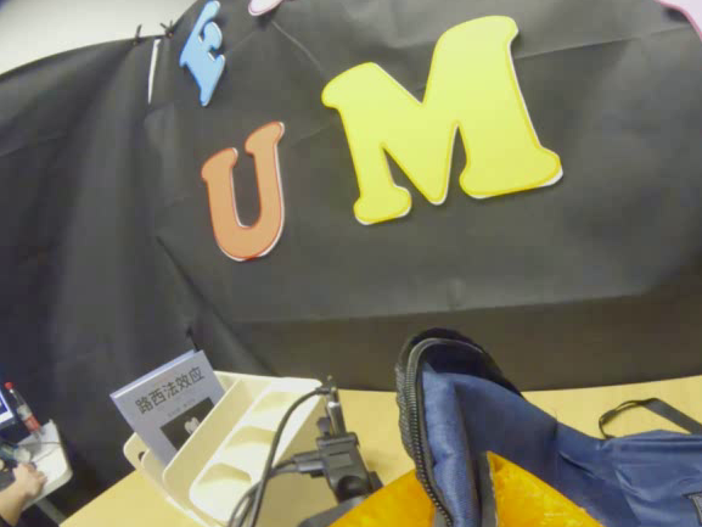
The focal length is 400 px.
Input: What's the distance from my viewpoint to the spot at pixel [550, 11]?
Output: Roughly 0.385 metres.
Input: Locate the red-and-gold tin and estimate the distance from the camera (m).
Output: I can't see the red-and-gold tin here.
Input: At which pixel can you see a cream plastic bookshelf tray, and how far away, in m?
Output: [222, 446], 0.399 metres
